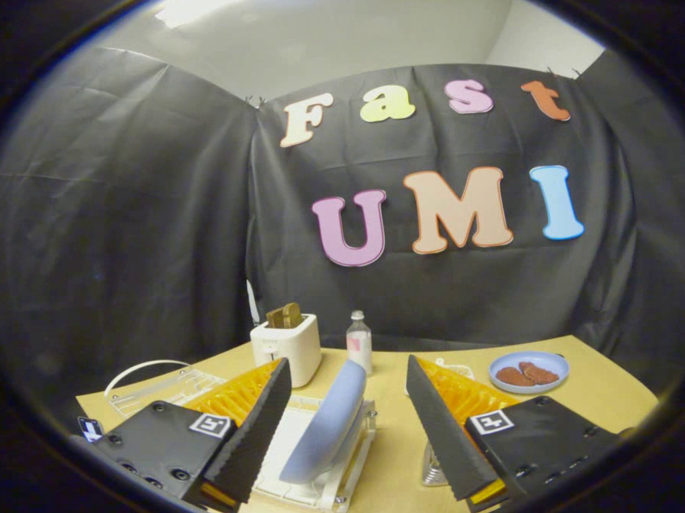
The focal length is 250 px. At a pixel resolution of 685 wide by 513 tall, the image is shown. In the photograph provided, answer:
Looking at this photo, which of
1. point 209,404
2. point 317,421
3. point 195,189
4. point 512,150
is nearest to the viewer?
point 209,404

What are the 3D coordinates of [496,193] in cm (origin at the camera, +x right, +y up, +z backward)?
(54.6, 26.3, -75.0)

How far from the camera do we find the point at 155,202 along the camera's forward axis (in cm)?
68.3

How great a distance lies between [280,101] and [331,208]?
87.9cm

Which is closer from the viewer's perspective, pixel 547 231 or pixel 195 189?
pixel 547 231

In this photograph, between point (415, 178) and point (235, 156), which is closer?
point (415, 178)

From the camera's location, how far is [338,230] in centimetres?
101.2

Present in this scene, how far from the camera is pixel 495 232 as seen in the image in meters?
0.75

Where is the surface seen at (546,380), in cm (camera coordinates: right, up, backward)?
(43.3, -30.3, -33.1)

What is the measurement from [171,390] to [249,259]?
755mm

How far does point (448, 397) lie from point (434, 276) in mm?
817

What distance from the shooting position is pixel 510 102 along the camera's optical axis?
0.68 metres

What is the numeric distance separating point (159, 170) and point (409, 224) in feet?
3.20

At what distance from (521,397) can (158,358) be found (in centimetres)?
102.2

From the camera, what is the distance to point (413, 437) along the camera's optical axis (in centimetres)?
30.4

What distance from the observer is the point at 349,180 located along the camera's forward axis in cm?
100.2

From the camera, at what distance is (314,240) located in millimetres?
1057

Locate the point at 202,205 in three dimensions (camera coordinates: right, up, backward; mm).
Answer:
(-568, 239, -882)

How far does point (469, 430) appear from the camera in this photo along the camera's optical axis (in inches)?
2.32

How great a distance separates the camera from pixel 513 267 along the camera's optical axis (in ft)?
2.33

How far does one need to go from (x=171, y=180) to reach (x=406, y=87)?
1.11 m

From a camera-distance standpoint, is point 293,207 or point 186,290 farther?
point 293,207

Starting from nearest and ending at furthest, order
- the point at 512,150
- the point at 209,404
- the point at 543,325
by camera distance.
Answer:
1. the point at 209,404
2. the point at 543,325
3. the point at 512,150
